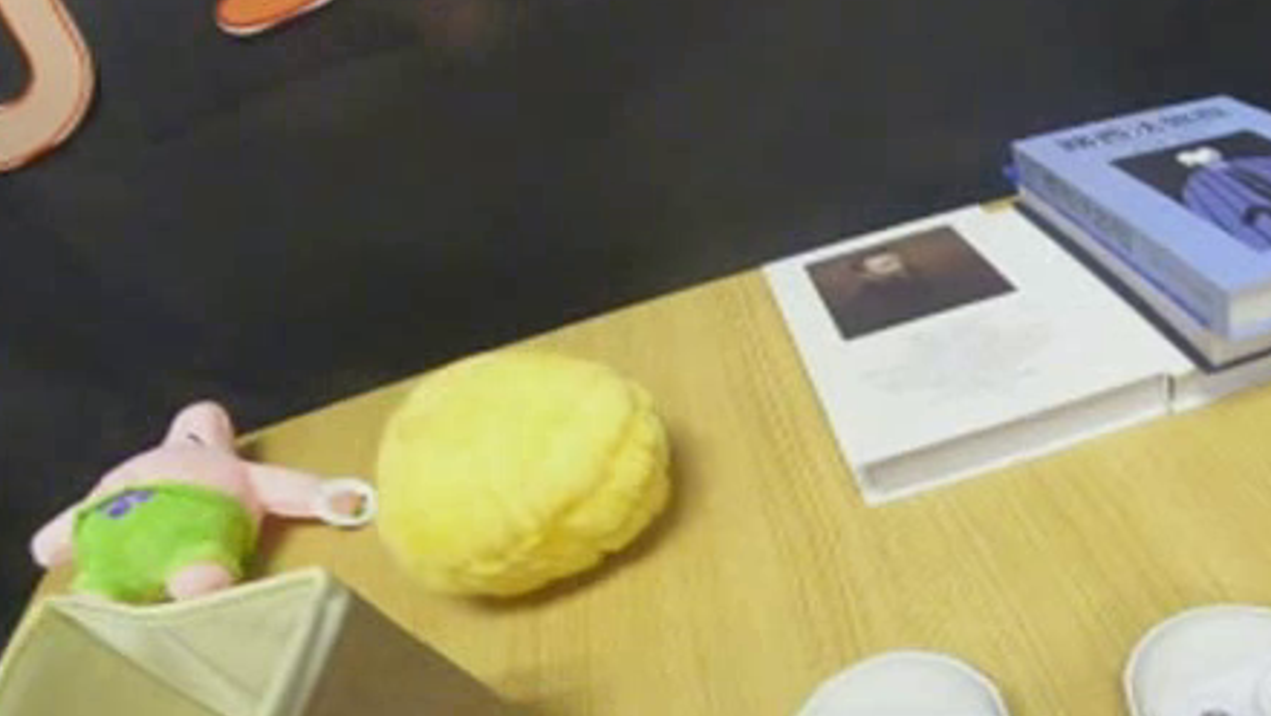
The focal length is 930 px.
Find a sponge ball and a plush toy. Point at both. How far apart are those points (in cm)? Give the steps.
Sponge ball: pixel (518, 474), depth: about 39.4 cm
Plush toy: pixel (160, 532), depth: about 48.7 cm
Difference across the image: about 25.7 cm
Depth difference = 48.7 - 39.4 = 9.3 cm
Total distance = sqrt(difference across the image^2 + depth difference^2) = sqrt(25.7^2 + 9.3^2) = 27.3 cm
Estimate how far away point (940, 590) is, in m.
0.342
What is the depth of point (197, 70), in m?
0.597
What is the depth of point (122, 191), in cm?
64.8
